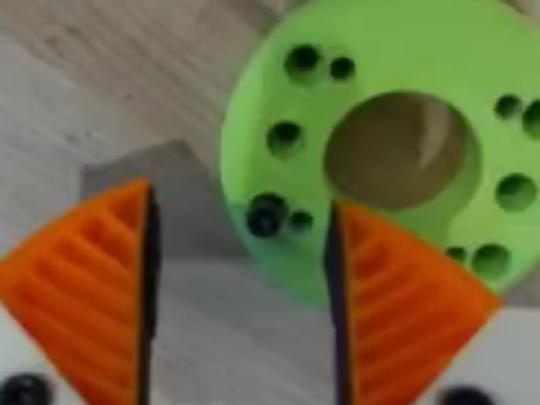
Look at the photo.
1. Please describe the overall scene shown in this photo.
A bright green ring-shaped part with a large central opening and several smaller holes lies on a light, wood-grained surface. Two orange, ribbed gripper fingers with dark inner edges extend into view from the bottom, and a dark round piece sits at one of the holes in the green part. The image is somewhat blurry.
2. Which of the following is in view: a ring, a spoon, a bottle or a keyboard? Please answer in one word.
Ring
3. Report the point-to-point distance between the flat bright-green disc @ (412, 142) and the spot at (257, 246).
around 4.9 cm
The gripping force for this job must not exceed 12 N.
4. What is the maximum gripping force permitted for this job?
The maximum permitted gripping force is 12 N.
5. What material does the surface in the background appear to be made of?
Wood or wood laminate
